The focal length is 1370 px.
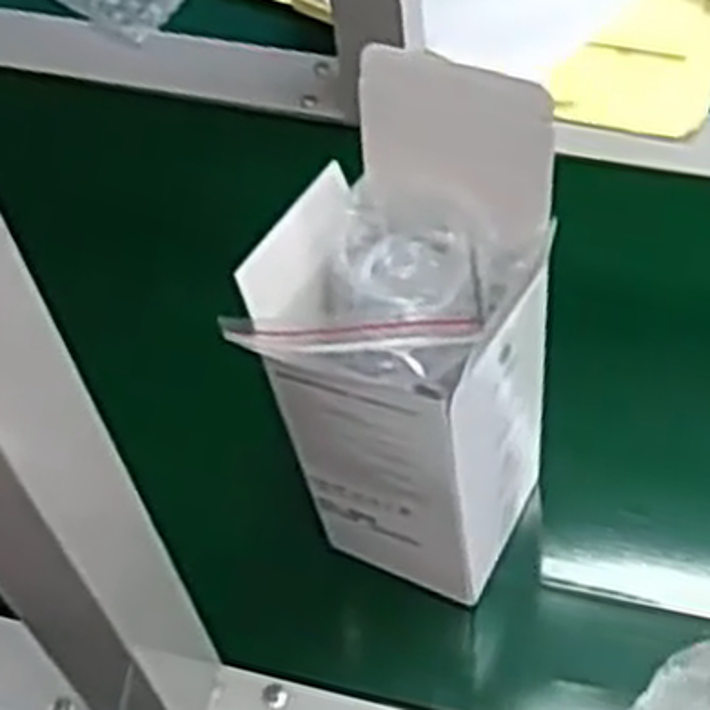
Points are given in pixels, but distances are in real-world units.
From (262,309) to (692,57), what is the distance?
0.367 metres

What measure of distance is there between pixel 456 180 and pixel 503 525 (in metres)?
0.181

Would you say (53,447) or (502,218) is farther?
(502,218)

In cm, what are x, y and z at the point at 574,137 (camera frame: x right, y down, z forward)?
(11.7, -11.6, 71.9)

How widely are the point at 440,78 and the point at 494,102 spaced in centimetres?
2.0

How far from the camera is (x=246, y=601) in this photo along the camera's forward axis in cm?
74.6

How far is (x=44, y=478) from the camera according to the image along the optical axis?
1.254 ft

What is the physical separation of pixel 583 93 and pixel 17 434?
1.474 feet

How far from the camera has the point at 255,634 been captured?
2.429ft

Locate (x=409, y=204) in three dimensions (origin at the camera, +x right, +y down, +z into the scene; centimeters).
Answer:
(1.9, -5.4, 48.6)

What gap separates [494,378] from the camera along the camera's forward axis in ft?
1.639

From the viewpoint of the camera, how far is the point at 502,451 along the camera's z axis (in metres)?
0.547

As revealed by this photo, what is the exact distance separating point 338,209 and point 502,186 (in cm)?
6.1

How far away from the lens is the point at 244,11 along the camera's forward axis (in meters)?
0.801

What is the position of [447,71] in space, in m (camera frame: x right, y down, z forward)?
(0.031, -0.095, 0.452)

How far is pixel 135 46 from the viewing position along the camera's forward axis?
776mm

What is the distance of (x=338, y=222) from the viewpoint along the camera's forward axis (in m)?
0.489

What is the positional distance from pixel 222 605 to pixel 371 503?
0.201 metres

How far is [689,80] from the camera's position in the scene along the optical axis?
727 mm
